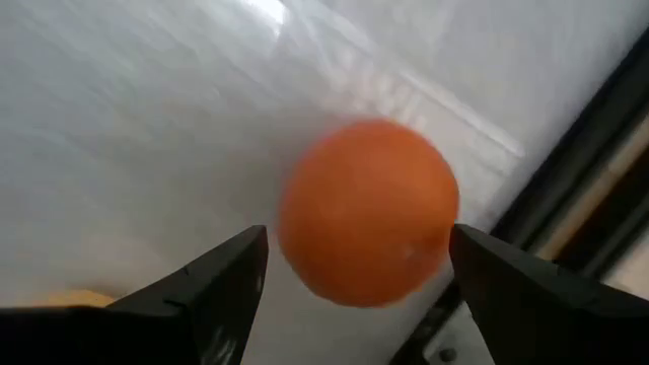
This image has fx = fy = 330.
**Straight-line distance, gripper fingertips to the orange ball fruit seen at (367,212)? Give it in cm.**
1.2

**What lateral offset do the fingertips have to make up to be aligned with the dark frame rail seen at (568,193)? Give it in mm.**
right 135

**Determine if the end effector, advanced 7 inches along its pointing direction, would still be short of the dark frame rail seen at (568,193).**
No.

